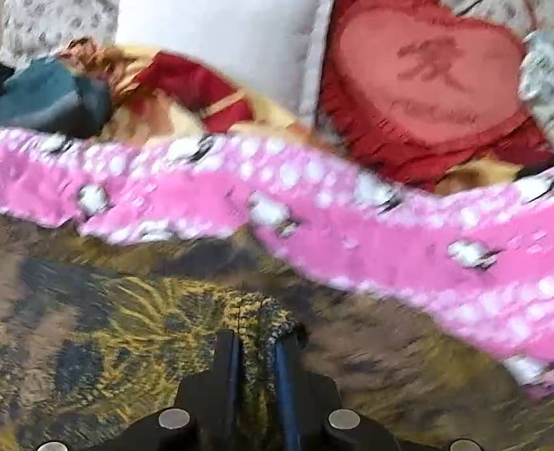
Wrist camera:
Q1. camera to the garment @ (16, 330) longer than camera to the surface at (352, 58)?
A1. no

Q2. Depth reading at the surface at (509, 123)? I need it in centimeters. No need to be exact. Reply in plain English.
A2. About 50cm.

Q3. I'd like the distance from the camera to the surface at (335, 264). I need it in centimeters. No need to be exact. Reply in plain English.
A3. About 31cm from the camera.

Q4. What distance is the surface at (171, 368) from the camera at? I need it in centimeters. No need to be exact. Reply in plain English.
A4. That's 14cm.

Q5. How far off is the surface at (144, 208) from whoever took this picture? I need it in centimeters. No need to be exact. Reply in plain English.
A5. Approximately 34cm.

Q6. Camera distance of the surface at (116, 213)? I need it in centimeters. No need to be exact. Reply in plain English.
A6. Maybe 35cm.

